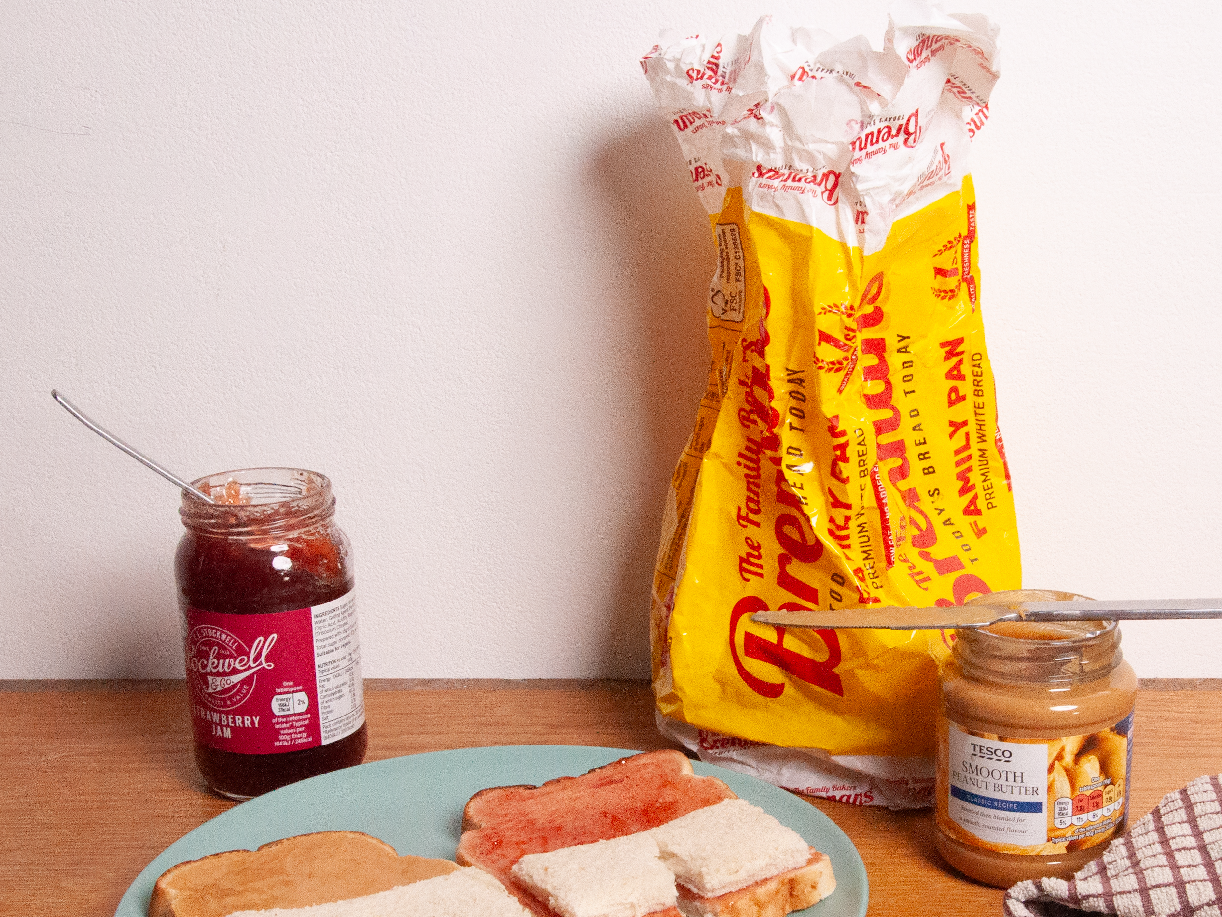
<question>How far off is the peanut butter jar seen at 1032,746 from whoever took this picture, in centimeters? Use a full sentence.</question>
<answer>Seen from the camera, the peanut butter jar seen at 1032,746 lies at a depth of 76 centimeters.</answer>
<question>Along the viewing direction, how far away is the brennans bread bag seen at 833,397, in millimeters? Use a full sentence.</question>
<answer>The range from the camera to the brennans bread bag seen at 833,397 is 822 millimeters.</answer>
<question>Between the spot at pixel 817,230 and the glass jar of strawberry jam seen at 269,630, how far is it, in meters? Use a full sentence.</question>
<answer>A straight line from the glass jar of strawberry jam seen at 269,630 to the spot at pixel 817,230 would be 0.26 meters long.</answer>
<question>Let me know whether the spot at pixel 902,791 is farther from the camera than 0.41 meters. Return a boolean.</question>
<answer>true</answer>
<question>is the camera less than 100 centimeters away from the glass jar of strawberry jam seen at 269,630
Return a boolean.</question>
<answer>true</answer>
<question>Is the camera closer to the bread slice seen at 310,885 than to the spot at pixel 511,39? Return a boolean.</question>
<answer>true</answer>
